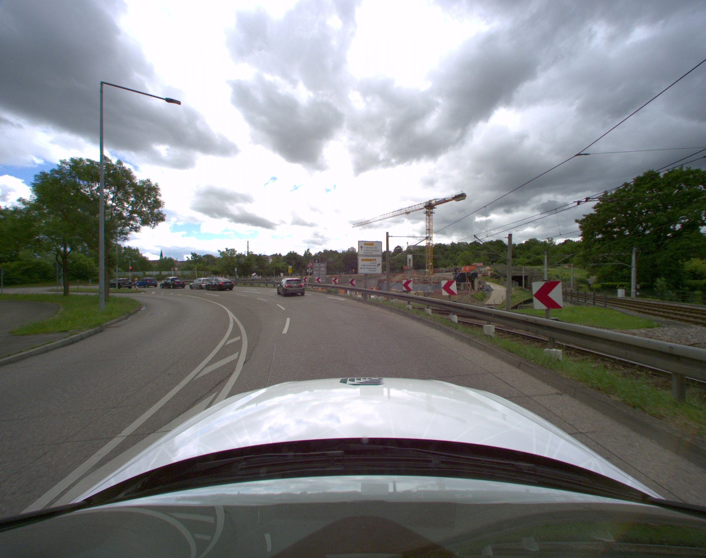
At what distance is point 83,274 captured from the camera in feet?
186

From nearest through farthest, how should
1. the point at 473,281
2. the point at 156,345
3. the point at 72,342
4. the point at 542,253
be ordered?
the point at 156,345 → the point at 72,342 → the point at 542,253 → the point at 473,281

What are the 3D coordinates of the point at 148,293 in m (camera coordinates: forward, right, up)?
(31.60, -25.10, -1.86)

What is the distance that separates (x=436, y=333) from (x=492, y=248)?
15822mm

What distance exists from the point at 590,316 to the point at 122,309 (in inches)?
1020

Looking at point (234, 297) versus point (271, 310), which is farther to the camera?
point (234, 297)

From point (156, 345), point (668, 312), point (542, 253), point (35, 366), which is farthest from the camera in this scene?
point (542, 253)

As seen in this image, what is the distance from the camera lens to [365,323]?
8.66 m

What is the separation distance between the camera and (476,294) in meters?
58.8

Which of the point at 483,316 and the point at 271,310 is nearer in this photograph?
the point at 483,316

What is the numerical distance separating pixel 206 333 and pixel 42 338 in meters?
4.12

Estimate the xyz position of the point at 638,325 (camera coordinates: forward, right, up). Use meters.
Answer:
(12.70, 13.50, -2.27)

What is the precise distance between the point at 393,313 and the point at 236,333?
5.94 meters

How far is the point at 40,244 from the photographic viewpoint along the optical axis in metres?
20.2

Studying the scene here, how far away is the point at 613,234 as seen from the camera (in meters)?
51.9

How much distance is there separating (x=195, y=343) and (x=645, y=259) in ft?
203

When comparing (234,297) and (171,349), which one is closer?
(171,349)

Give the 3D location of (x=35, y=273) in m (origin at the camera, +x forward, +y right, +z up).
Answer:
(50.87, -62.20, 0.71)

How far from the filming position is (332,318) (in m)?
9.81

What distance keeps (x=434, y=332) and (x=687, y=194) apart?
5385cm

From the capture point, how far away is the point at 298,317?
10.6 meters

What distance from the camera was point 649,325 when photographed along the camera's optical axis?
12.7m

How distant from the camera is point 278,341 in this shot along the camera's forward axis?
6.53 meters
